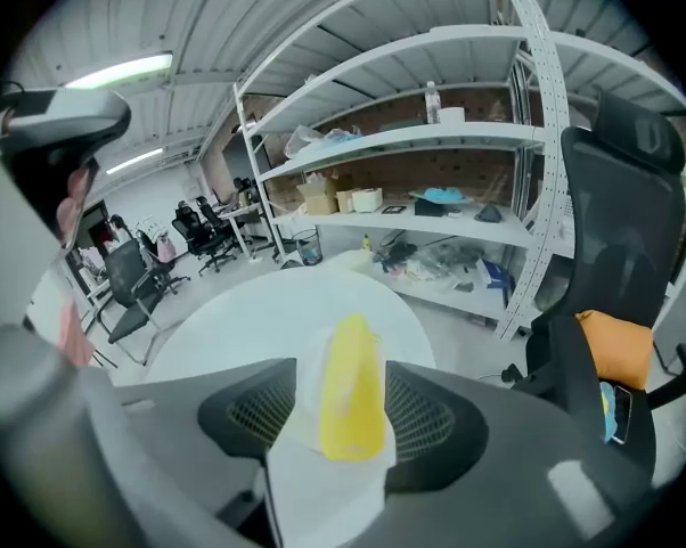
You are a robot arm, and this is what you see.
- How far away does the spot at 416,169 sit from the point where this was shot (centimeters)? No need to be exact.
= 110
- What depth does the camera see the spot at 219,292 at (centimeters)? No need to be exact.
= 171
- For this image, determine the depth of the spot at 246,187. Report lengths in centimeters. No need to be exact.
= 192
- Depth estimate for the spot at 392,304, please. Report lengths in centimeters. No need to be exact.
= 27
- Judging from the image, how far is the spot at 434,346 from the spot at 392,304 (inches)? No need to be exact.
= 29
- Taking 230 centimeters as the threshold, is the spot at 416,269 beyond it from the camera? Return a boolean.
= False
